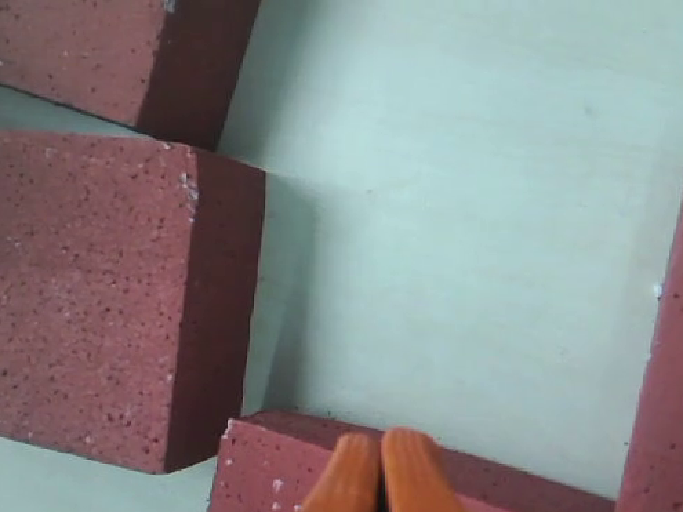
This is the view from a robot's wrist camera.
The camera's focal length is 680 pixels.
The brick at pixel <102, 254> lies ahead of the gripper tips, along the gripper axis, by 14.0 cm.
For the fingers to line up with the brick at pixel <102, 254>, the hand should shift 10.2 cm to the left.
